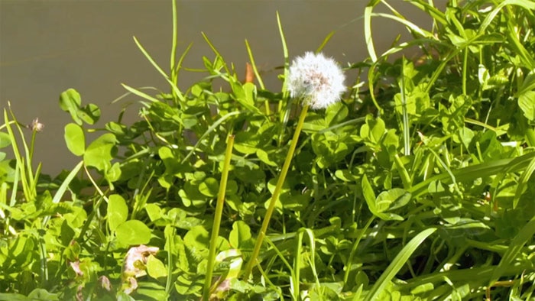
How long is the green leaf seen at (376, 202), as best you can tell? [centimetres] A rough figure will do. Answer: 4cm
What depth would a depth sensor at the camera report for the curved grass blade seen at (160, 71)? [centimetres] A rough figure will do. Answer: 94cm
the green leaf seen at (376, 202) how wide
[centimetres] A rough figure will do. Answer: 2cm
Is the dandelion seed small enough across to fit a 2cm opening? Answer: no
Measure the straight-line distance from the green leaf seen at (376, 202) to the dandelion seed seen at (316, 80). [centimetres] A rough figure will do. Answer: 13cm
